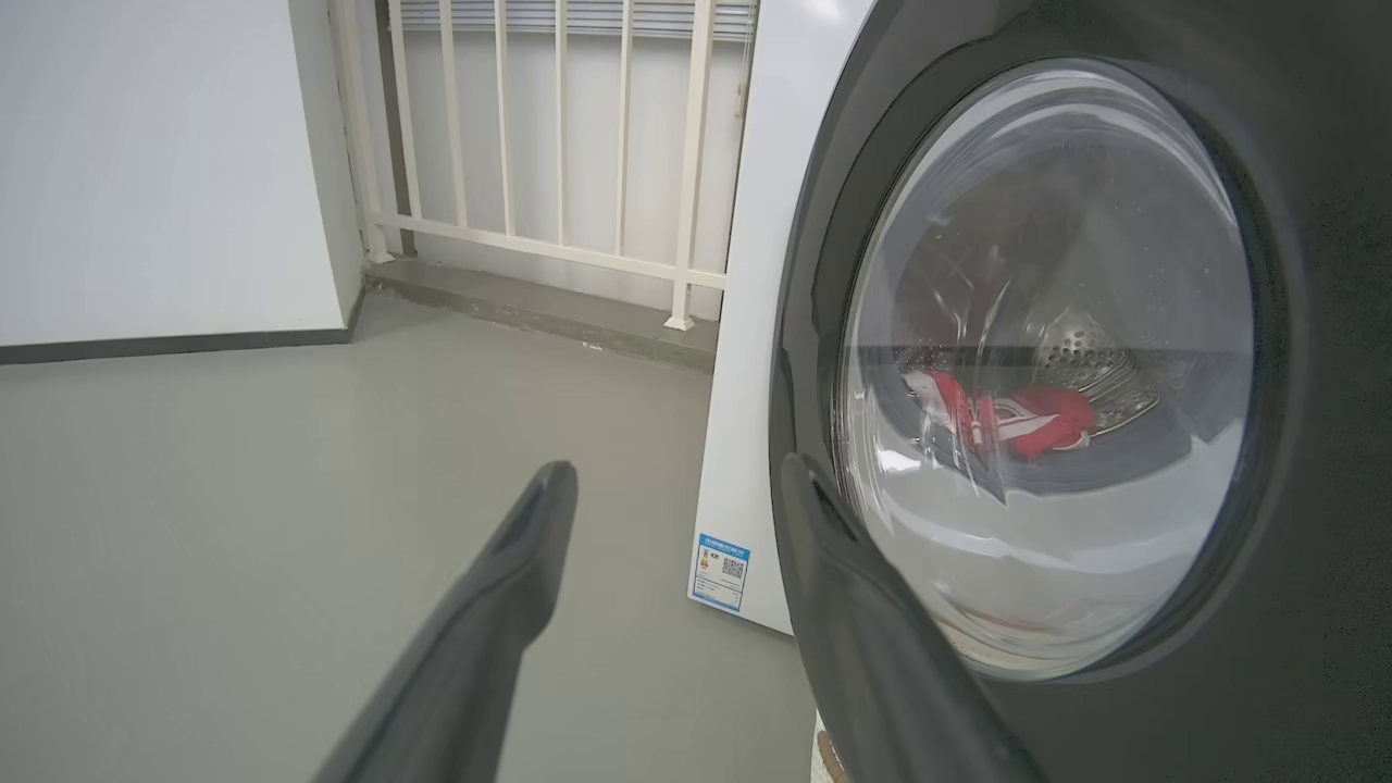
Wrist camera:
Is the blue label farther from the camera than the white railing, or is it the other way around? white railing
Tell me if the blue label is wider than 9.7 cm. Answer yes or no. No.
